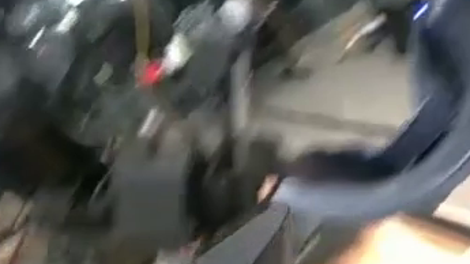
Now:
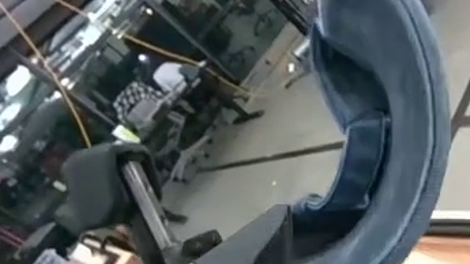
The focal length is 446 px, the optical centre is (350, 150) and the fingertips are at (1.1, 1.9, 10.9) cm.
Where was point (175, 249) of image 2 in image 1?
[244, 141]
